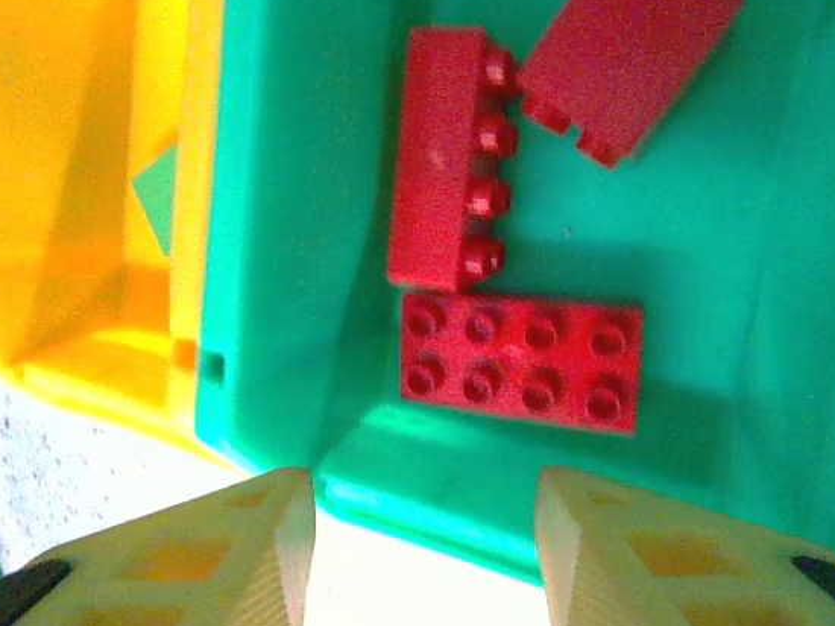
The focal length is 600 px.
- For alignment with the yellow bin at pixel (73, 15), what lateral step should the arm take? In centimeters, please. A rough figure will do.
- Left 12cm.
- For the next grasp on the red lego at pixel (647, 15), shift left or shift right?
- Right.
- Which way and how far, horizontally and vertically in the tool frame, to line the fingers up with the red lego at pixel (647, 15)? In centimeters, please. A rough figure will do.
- Right 5cm / up 7cm.
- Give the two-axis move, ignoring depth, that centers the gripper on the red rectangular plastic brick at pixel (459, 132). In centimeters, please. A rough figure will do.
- Right 1cm / up 4cm.
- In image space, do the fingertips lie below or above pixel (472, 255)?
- Below.
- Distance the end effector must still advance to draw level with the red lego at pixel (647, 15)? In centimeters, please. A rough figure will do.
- Approx. 7cm.
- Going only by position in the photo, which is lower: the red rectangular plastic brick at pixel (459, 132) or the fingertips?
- The fingertips.
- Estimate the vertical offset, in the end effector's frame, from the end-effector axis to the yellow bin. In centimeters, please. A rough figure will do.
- Up 6cm.
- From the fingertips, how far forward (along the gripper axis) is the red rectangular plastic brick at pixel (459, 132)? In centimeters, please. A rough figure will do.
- Approx. 8cm.
